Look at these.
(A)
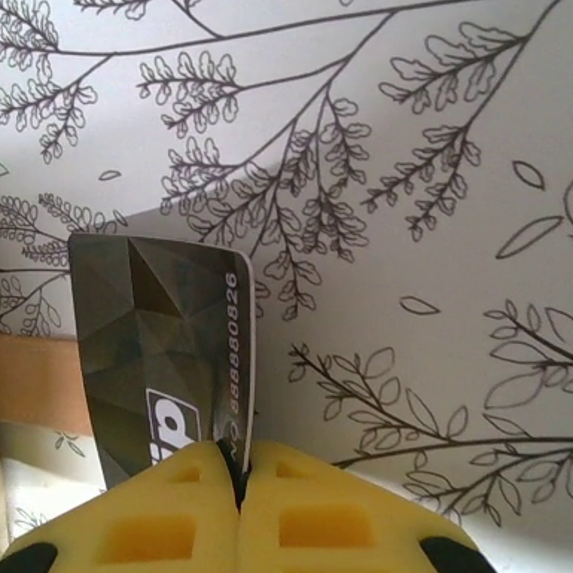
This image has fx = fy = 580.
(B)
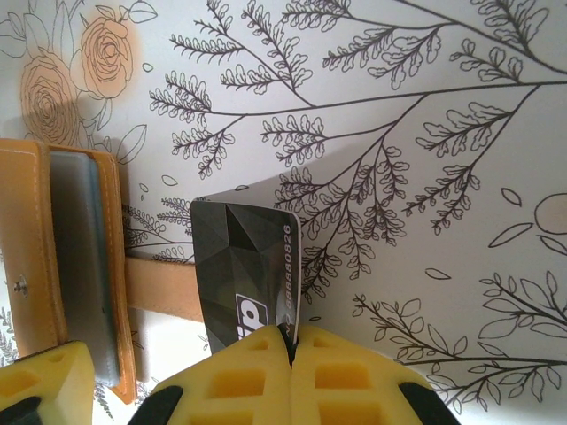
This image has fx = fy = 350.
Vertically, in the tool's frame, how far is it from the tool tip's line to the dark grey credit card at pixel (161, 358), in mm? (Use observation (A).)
13 millimetres up
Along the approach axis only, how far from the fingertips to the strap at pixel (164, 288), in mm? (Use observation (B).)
34 millimetres
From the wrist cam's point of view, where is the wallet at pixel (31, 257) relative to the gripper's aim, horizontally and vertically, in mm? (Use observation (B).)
88 millimetres to the left; 8 millimetres up
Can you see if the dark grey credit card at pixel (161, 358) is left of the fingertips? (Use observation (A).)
Yes
